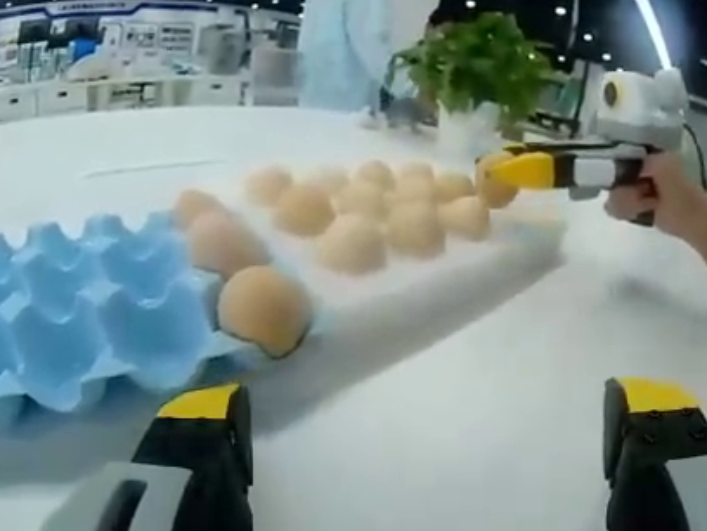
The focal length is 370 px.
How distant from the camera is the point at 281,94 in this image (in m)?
2.676

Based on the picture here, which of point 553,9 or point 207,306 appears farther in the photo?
point 553,9

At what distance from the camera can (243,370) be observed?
153mm

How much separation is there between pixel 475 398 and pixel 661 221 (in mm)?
270

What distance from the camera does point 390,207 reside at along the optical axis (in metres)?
0.267

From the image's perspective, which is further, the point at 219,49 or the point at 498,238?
the point at 219,49

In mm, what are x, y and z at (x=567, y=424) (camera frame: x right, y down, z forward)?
(96, 79, 141)

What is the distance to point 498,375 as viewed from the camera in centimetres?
17.3

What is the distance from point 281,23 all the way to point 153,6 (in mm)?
2259

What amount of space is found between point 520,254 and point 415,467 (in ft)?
0.632

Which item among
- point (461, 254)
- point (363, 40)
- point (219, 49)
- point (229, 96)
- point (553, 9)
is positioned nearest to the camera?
point (461, 254)

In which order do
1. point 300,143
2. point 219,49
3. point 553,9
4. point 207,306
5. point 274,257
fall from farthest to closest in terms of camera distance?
1. point 553,9
2. point 219,49
3. point 300,143
4. point 274,257
5. point 207,306

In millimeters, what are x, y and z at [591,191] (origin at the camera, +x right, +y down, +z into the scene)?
(190, -56, 246)

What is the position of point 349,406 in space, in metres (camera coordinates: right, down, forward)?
(-0.004, 0.061, 0.152)

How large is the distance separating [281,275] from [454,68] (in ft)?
2.233

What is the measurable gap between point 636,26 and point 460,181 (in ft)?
15.778

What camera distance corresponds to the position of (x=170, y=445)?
7.9 cm

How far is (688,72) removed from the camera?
2910 millimetres

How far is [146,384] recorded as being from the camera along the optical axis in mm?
116

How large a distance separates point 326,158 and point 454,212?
1.113ft

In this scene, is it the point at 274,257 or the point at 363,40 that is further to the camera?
the point at 363,40

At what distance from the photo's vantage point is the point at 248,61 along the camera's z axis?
115.82 inches

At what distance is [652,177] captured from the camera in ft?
0.776
